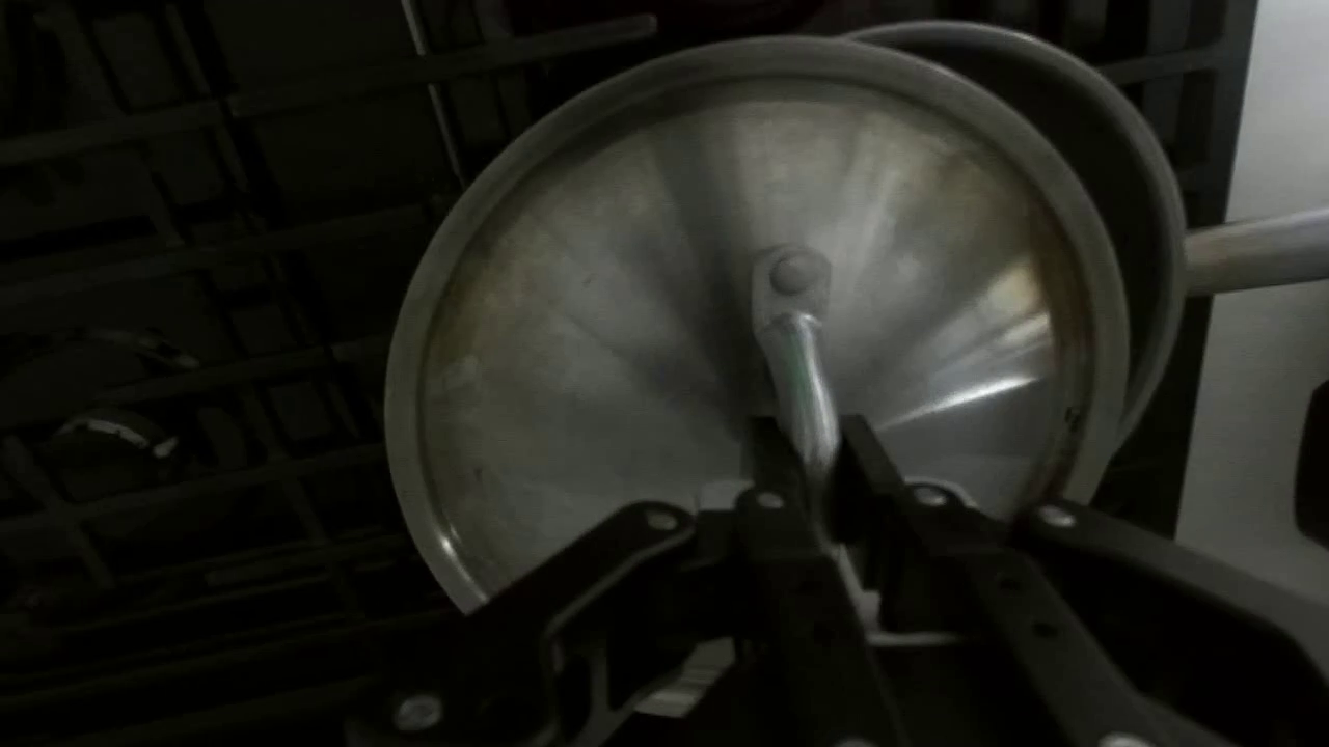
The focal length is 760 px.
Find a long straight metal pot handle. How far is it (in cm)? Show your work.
Position in the image: (1262, 251)
Edges: (1253, 220), (1262, 287)
Apparent size = sqrt((1262 - 1253)**2 + (287 - 220)**2) = 68 px
True size ~ 2.2 cm
Depth = focal length * true size / apparent size = 760 * 2.2 / 68 = 24.6 cm
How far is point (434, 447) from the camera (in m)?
0.194
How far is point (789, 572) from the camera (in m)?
0.100
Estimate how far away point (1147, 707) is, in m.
0.074
